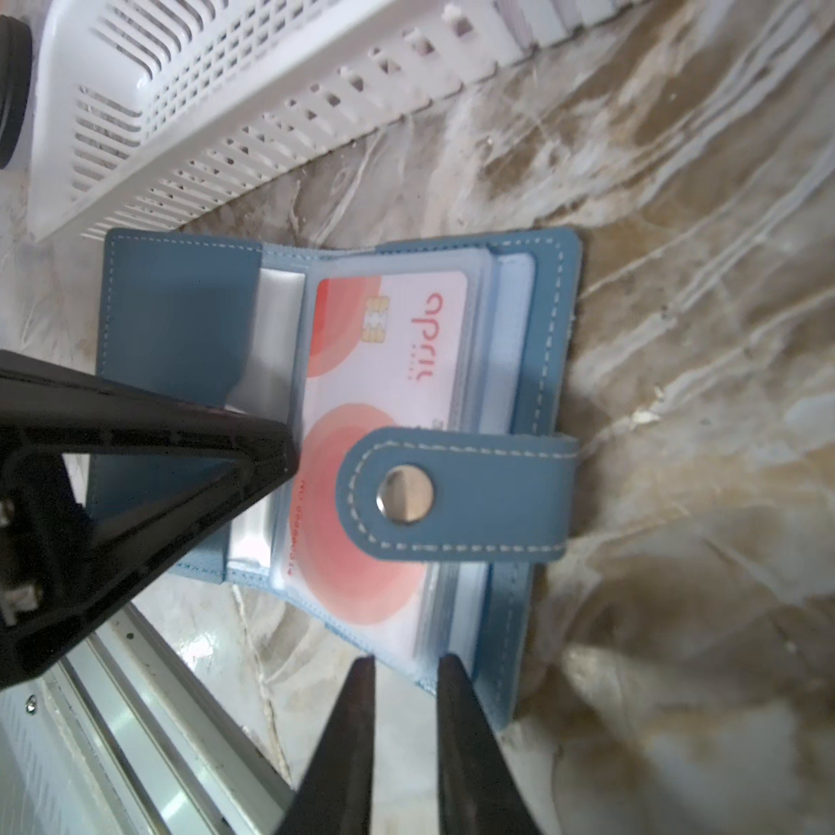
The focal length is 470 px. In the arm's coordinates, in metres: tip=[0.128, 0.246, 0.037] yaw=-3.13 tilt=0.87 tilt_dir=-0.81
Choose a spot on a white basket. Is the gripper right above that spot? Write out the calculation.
White basket: at (134, 117)
Going straight down, the gripper lands at: (462, 648)
Error right in the picture ≈ -0.183 m
Error up in the picture ≈ 0.211 m
Picture right, in the arm's axes = (cos(yaw), sin(yaw)) = (cos(-3.13), sin(-3.13)) = (-1.000, -0.012)
Picture up, in the arm's axes = (-sin(yaw), cos(yaw)) = (0.012, -1.000)
Move = error right × picture right + error up × picture up = -0.183 × (-1.000, -0.012) + 0.211 × (0.012, -1.000) = (0.186, -0.209) m
Goal = tip + move = (0.128, 0.246) + (0.186, -0.209) = (0.314, 0.037) m
Length of the move = √(0.186² + (-0.209)²) = 0.280 m
Lined up (within 0.02 m)? 0.280 ≥ 0.02, so no
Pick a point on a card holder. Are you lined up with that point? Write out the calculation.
Card holder: at (181, 300)
Going straight down, the gripper lands at: (462, 648)
Error right in the picture ≈ -0.082 m
Error up in the picture ≈ 0.091 m
Picture right, in the arm's axes = (cos(yaw), sin(yaw)) = (cos(-3.13), sin(-3.13)) = (-1.000, -0.012)
Picture up, in the arm's axes = (-sin(yaw), cos(yaw)) = (0.012, -1.000)
Move = error right × picture right + error up × picture up = -0.082 × (-1.000, -0.012) + 0.091 × (0.012, -1.000) = (0.083, -0.090) m
Goal = tip + move = (0.128, 0.246) + (0.083, -0.090) = (0.211, 0.156) m
Length of the move = √(0.083² + (-0.090)²) = 0.122 m
Lined up (within 0.02 m)? 0.122 ≥ 0.02, so no
